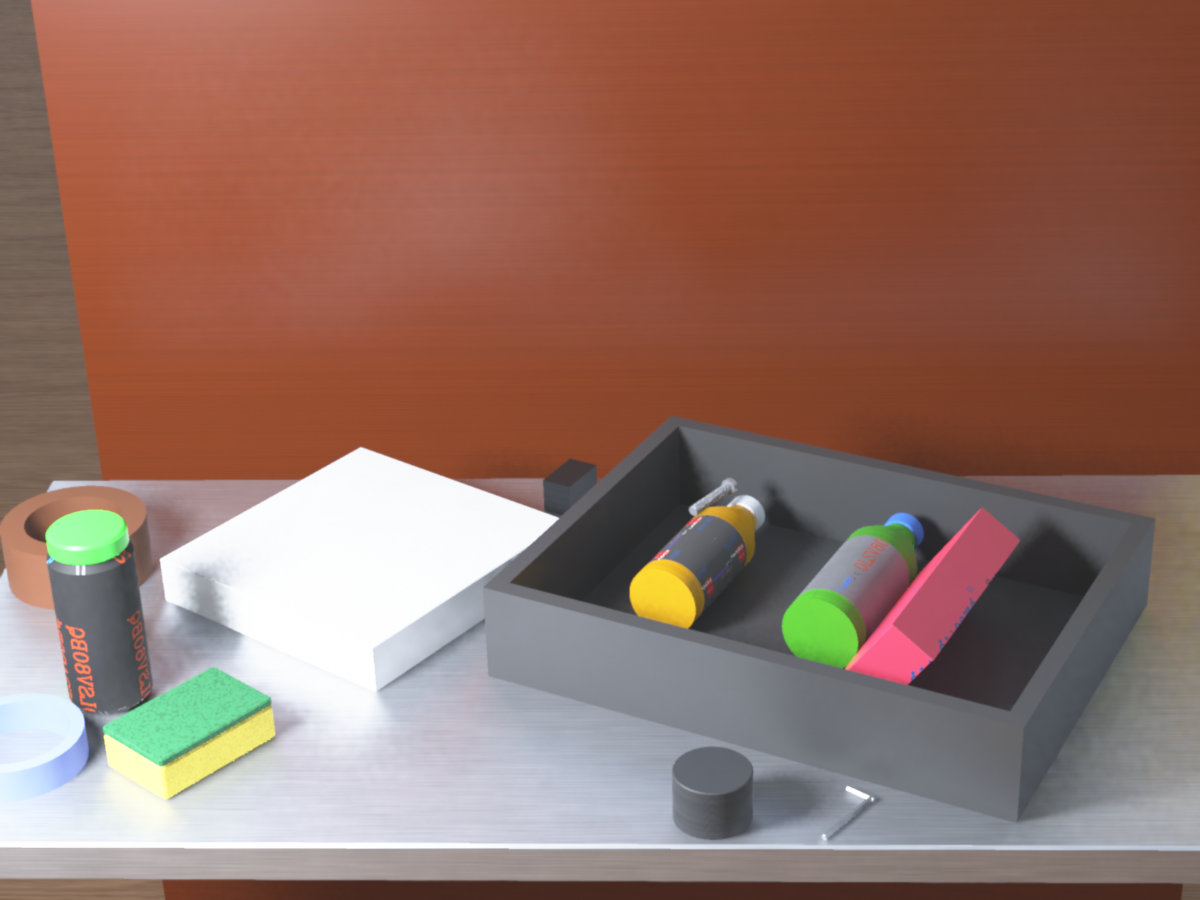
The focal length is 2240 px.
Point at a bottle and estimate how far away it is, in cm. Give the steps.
Position in the image: (697, 563)
Endpoints: (675, 536), (725, 586)
Apparent size = sqrt((725 - 675)^2 + (586 - 536)^2) = 71 px
Real size ≈ 5.3 cm
Depth = focal length * real size / apparent size = 2240 * 5.3 / 71 = 167.2 cm
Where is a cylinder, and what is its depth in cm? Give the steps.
Position in the image: (712, 793)
Endpoints: (712, 747), (712, 839)
Apparent size = 839 - 747 = 92 px
Real size ≈ 6.1 cm
Depth = focal length * real size / apparent size = 2240 * 6.1 / 92 = 148.5 cm
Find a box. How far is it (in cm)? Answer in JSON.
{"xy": [355, 565], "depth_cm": 169.8}
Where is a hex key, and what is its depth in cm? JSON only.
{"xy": [853, 812], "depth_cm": 146.4}
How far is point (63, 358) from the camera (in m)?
3.691
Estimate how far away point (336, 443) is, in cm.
208.4
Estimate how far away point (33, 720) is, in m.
1.579
